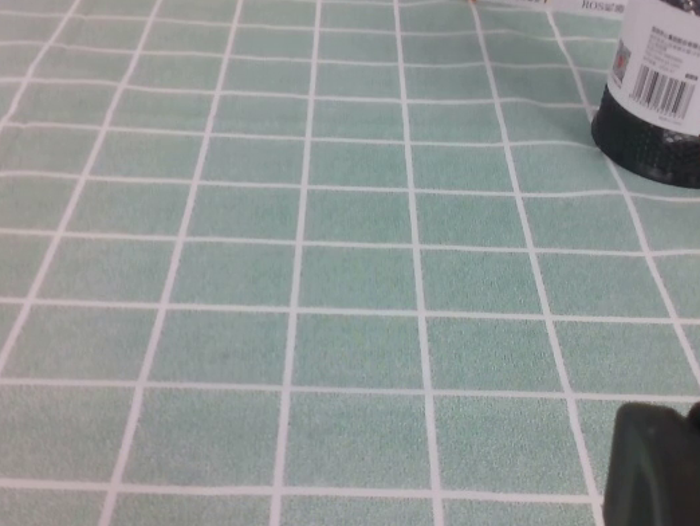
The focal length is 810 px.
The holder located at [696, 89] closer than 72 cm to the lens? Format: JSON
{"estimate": true}
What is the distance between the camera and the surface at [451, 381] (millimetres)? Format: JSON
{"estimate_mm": 282}
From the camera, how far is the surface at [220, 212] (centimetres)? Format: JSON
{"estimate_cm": 37}
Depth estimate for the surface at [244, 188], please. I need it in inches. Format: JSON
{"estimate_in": 15}
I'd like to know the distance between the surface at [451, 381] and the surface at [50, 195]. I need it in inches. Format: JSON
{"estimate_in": 8}
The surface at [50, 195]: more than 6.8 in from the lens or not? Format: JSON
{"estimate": true}
